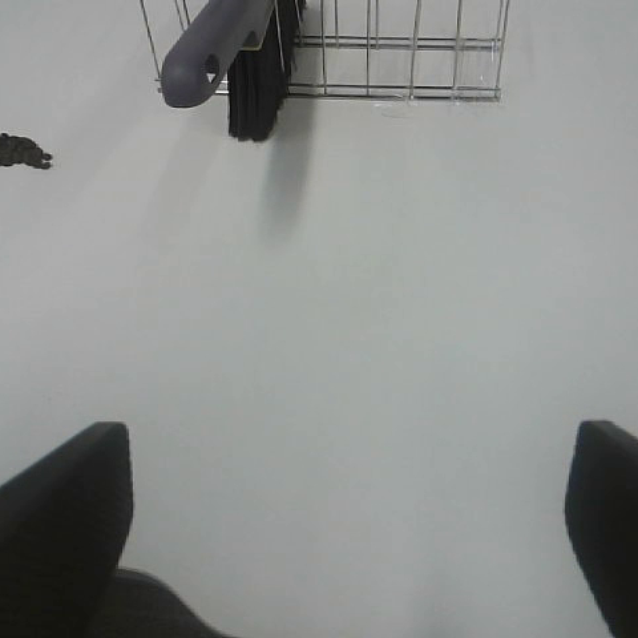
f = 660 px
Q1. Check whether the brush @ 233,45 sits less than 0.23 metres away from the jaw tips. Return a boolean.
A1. false

